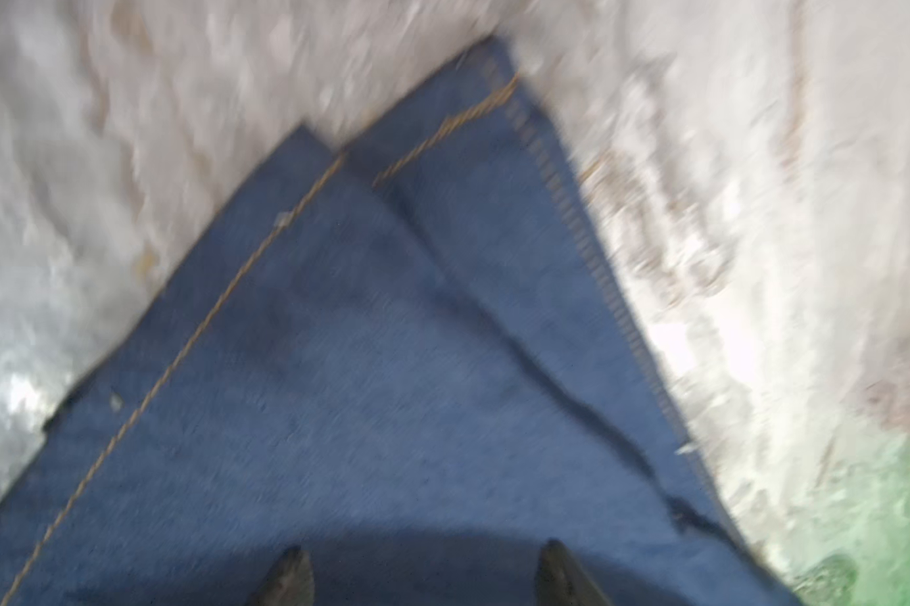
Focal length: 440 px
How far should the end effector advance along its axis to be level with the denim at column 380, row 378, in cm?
6 centimetres ahead.
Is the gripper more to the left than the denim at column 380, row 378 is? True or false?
false
